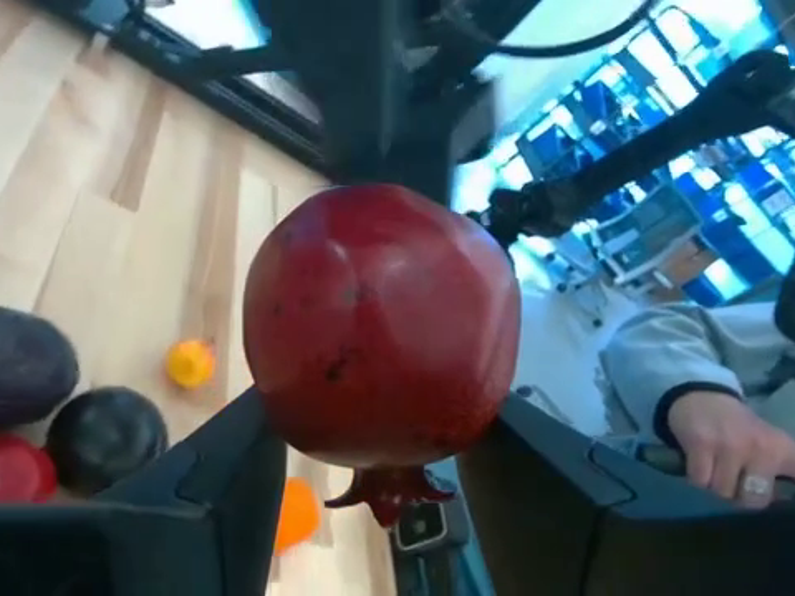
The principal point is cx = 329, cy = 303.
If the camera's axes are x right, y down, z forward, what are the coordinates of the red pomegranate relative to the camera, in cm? (0.7, -0.1, 7.3)
